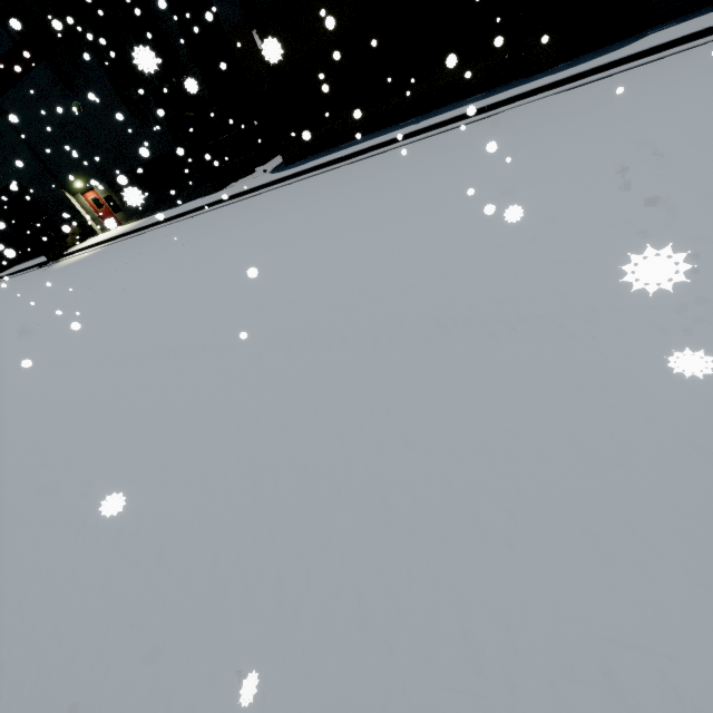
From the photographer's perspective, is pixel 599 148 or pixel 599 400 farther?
pixel 599 148

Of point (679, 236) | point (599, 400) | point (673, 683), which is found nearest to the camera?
point (673, 683)

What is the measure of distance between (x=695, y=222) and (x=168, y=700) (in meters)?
6.18

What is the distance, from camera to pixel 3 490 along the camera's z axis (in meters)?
4.68

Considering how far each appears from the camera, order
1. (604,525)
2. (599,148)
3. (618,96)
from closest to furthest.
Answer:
1. (604,525)
2. (599,148)
3. (618,96)

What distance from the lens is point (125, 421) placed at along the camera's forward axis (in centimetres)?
490

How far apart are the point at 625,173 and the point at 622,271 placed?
104 inches

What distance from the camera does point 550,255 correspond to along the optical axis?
429cm

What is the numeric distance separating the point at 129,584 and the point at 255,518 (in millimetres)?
1136

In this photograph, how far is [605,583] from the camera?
1898 mm

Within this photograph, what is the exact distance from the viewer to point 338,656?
6.76ft

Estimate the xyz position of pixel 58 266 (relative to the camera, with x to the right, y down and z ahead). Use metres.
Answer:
(-17.24, -5.19, 20.62)

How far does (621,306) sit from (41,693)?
5.51 m

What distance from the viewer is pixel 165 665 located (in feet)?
7.73

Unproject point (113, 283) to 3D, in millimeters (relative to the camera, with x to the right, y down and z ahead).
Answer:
(-8167, -2448, 11961)

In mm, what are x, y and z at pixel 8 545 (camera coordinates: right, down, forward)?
(-3746, 2032, 3836)

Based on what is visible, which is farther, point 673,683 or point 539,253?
point 539,253

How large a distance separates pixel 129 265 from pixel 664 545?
51.9 ft

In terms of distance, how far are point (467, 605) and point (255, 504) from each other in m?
1.84

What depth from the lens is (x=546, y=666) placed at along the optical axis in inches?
68.7

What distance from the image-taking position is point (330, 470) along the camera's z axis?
10.1 feet

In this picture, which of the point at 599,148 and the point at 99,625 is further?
the point at 599,148

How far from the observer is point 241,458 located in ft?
11.7
